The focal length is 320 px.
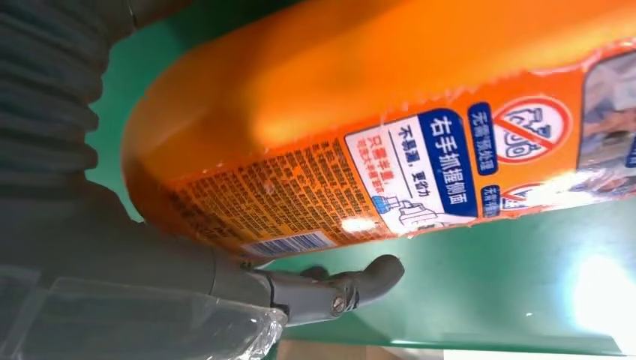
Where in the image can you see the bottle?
(361, 121)

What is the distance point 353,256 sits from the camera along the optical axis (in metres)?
0.296
